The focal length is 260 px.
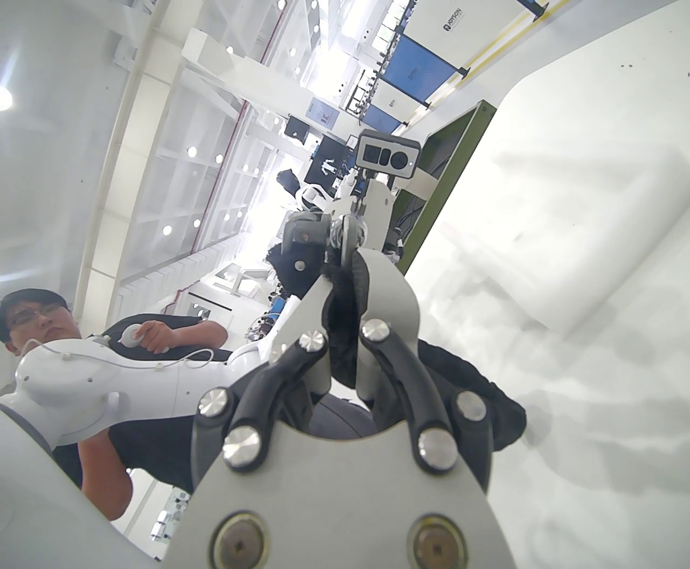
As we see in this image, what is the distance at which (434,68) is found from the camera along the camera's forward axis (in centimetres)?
370.2

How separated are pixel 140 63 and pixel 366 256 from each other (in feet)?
18.32

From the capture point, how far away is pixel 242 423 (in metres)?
0.06

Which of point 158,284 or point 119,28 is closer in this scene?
point 119,28

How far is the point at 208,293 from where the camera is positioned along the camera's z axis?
248.83 inches

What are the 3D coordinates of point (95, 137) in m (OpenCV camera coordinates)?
(-3.727, -2.059, 3.587)

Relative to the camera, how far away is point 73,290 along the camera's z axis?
428.5 cm

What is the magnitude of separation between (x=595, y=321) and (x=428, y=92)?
5262 mm

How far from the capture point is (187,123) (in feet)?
15.80

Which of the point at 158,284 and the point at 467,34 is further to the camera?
the point at 158,284

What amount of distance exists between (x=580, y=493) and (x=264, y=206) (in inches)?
285.52

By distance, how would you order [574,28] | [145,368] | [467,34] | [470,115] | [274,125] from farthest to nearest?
[274,125], [467,34], [574,28], [470,115], [145,368]

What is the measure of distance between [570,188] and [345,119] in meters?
6.00

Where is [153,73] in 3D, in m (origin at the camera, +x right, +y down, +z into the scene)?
(-2.906, -3.087, 3.675)

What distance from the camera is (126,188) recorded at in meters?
4.05

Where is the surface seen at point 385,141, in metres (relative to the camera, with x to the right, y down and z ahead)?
(0.041, -0.131, 0.252)

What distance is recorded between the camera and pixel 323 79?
6029 mm

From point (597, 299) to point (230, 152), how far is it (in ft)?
23.75

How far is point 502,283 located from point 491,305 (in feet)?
0.26

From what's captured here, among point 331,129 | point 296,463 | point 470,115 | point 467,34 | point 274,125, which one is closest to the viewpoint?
point 296,463

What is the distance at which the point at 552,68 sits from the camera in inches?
15.60

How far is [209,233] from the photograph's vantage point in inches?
266.32
